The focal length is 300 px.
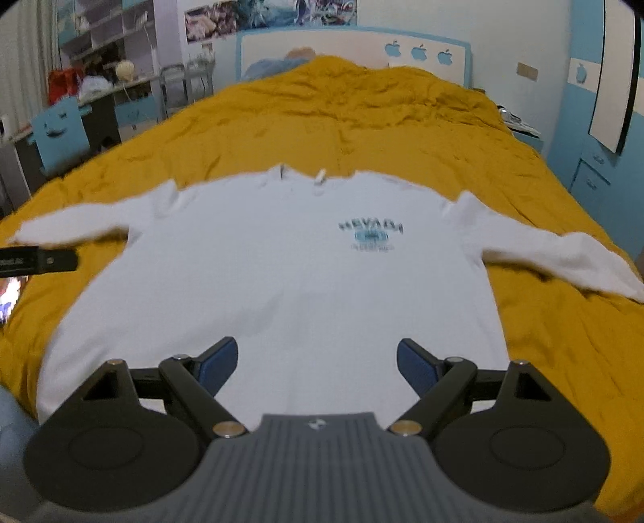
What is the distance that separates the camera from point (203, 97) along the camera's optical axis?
172.8cm

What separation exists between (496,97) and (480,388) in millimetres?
2183

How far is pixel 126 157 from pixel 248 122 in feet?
1.445

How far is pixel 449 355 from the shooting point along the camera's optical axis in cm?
24.7

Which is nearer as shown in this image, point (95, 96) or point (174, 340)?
point (174, 340)

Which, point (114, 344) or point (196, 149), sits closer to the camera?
point (114, 344)

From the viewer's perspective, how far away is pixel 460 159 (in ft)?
2.165

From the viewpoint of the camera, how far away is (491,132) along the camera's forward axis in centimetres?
96.4

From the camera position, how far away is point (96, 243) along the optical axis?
0.402m

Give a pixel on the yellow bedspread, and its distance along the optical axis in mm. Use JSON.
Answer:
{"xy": [362, 120], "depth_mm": 930}

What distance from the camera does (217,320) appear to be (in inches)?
11.05

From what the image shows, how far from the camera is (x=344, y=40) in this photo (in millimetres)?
1468

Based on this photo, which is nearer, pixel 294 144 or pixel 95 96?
pixel 294 144

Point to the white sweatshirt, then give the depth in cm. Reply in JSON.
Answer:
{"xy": [289, 281], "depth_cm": 33.4}

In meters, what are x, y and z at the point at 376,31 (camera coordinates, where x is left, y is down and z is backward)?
(-0.355, -1.489, -1.396)

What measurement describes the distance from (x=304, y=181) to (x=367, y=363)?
1.322ft

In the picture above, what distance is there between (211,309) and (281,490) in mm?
272

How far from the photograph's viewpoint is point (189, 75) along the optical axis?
4.828ft

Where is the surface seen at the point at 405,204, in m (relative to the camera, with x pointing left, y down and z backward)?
(-0.144, -0.113, -0.483)
